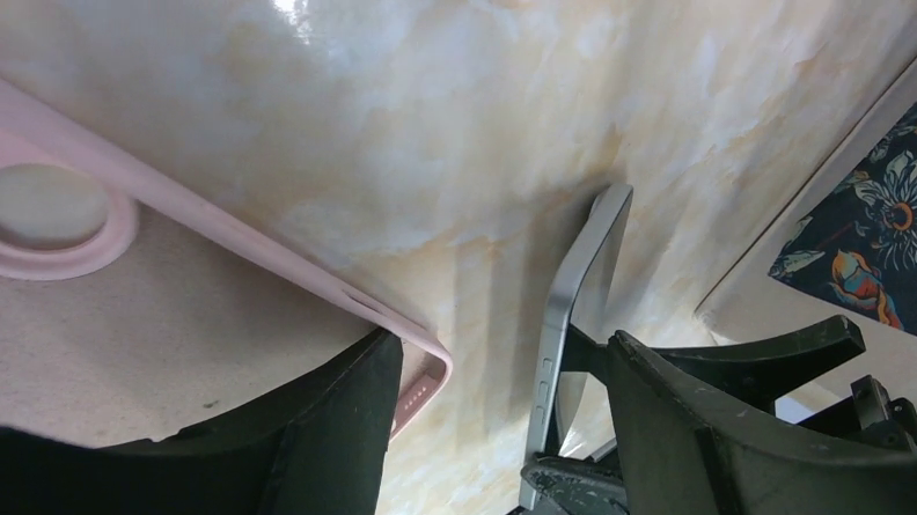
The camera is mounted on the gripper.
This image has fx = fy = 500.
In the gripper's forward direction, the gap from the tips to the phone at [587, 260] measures 1.8 cm.
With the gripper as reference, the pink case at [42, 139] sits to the left.
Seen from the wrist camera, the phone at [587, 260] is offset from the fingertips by 2.6 cm right.
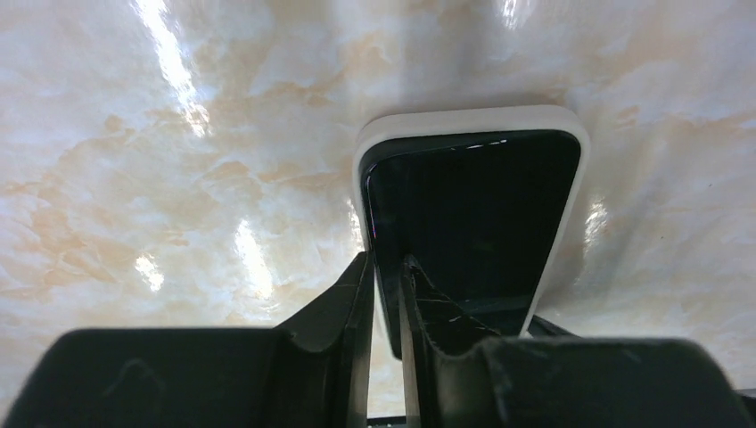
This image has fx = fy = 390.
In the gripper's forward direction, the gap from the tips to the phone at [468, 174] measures 1.0 cm.
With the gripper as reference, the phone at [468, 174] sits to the right.
